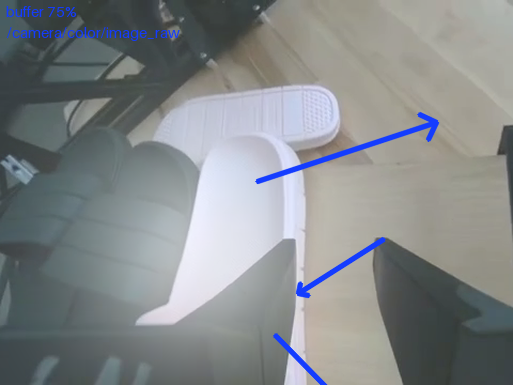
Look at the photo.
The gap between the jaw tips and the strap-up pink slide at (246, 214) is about 13 cm.
